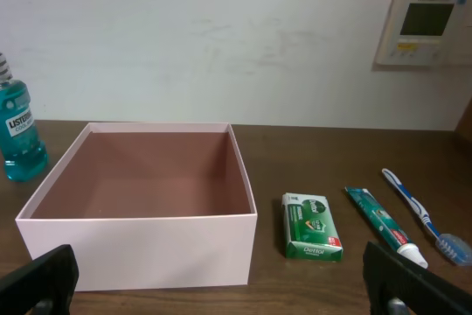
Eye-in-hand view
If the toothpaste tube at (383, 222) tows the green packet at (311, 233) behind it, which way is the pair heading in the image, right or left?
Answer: Right
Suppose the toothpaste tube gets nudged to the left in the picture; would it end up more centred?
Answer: Yes
